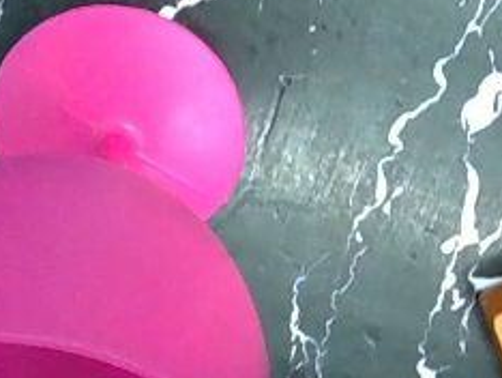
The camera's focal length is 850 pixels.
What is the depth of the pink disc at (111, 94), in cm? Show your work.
Real span ≈ 6.9 cm
Opposite edges: (4, 62), (242, 134)
Apparent span = √((242 - 4)² + (134 - 62)²) = 249 px
Depth = focal length · real span / apparent span = 850 · 6.9 / 249 = 23.6 cm
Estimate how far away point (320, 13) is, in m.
0.25
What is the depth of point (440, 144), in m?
0.27
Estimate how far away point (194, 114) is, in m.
0.24
